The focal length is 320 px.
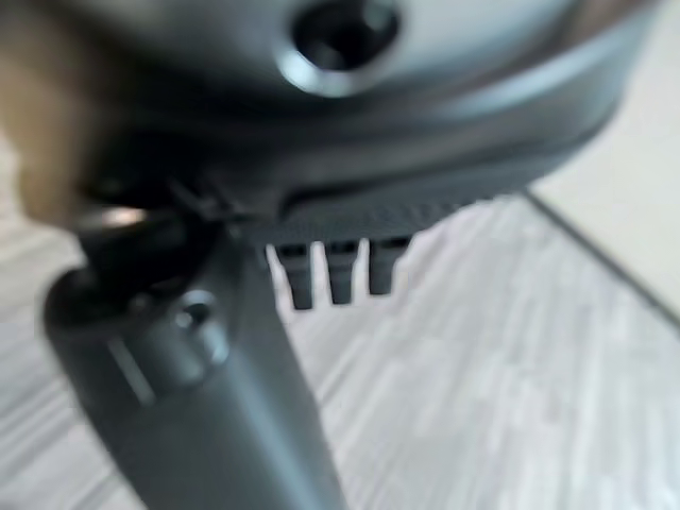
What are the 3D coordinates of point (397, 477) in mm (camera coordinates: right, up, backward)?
(108, -391, -593)

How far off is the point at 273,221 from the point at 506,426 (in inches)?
35.80

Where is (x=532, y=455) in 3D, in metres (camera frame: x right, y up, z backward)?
(0.461, -0.452, -0.765)

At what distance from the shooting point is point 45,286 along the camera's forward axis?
0.450m

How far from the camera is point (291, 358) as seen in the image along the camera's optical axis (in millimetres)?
80

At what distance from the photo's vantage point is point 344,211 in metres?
0.066

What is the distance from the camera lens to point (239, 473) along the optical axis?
65 mm

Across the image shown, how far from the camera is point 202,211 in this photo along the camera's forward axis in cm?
6.1

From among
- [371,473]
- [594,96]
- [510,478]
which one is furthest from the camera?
[510,478]

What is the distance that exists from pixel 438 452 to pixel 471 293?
467mm

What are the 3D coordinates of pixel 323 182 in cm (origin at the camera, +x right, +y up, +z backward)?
(-0.3, 1.6, -6.0)

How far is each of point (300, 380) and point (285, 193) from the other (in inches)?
1.91

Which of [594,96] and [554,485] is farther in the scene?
[554,485]

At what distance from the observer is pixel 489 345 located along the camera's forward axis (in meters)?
0.884

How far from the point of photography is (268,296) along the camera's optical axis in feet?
0.245

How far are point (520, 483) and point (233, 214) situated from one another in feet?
3.007

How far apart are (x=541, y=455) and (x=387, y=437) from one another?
446 millimetres

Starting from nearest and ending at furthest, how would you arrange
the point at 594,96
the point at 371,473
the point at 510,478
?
the point at 594,96
the point at 371,473
the point at 510,478

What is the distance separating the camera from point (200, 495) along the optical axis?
64mm

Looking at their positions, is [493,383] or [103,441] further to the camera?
[493,383]

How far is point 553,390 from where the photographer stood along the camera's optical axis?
912 mm

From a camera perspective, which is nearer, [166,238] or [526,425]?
[166,238]

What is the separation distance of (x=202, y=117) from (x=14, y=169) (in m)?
0.658
